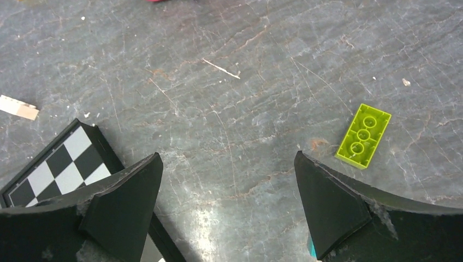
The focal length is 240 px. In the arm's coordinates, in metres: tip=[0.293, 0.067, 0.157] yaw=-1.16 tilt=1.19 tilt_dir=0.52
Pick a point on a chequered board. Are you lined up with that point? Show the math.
Chequered board: pixel (72, 167)
Spot straight below the gripper: (259, 179)
Error right in the image ~ -0.245 m
Error up in the image ~ 0.016 m
Image right, in the arm's axes = (cos(yaw), sin(yaw)) = (cos(-1.16), sin(-1.16)) = (0.399, -0.917)
Image up, in the arm's axes = (-sin(yaw), cos(yaw)) = (0.917, 0.399)
Move = error right * image right + error up * image up = -0.245 * (0.399, -0.917) + 0.016 * (0.917, 0.399) = (-0.083, 0.231) m
New position = tip + move = (0.293, 0.067) + (-0.083, 0.231) = (0.210, 0.298) m
Distance to move = sqrt((-0.083)**2 + 0.231**2) = 0.245 m
Lined up (within 0.02 m)? 0.245 >= 0.02, so no
